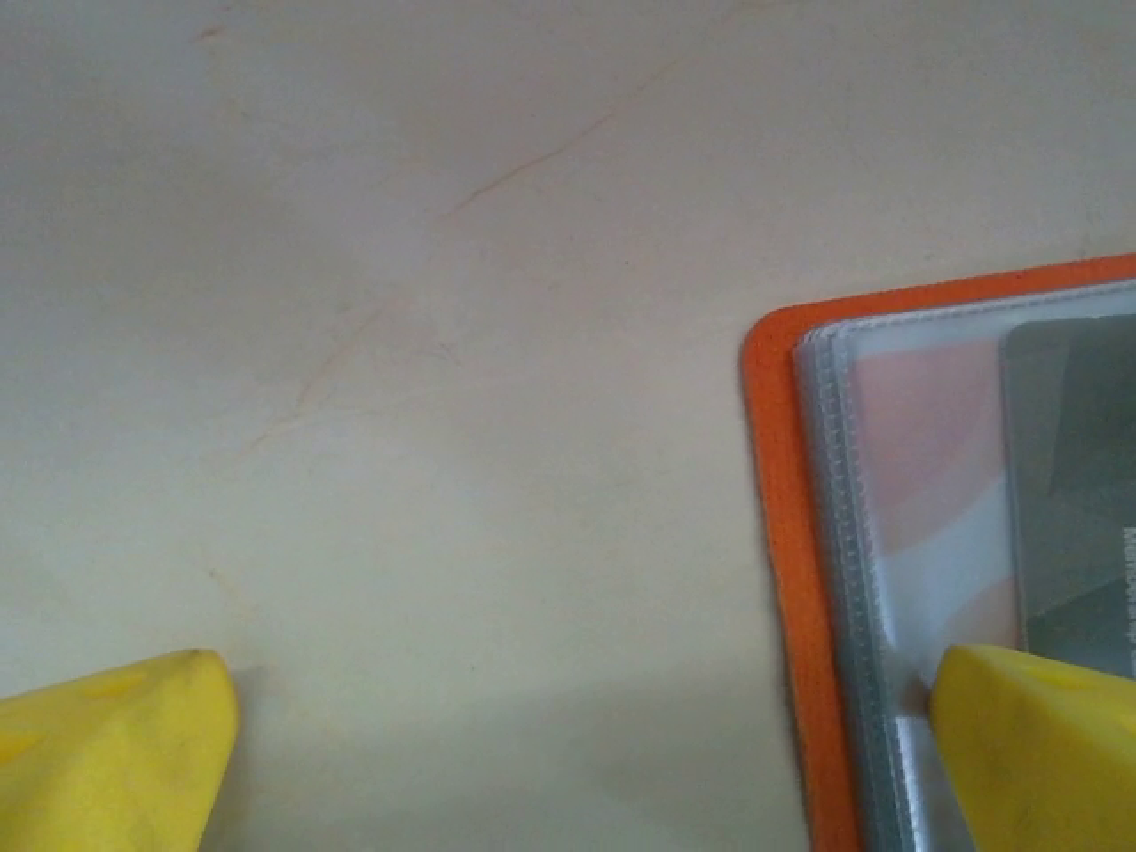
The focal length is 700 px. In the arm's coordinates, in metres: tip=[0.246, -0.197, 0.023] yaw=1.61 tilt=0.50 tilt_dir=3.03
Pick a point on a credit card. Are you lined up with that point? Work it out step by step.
Credit card: at (1067, 368)
Going straight down, the gripper lands at: (575, 664)
Error right in the picture: about 0.074 m
Error up in the picture: about 0.042 m
Picture right, in the arm's axes = (cos(yaw), sin(yaw)) = (cos(1.61), sin(1.61)) = (-0.039, 0.999)
Picture up, in the arm's axes = (-sin(yaw), cos(yaw)) = (-0.999, -0.039)
Move = error right * picture right + error up * picture up = 0.074 * (-0.039, 0.999) + 0.042 * (-0.999, -0.039) = (-0.045, 0.072) m
Goal = tip + move = (0.246, -0.197) + (-0.045, 0.072) = (0.201, -0.125) m
Distance to move = sqrt((-0.045)^2 + 0.072^2) = 0.085 m
Lined up (within 0.02 m)? 0.085 >= 0.02, so no
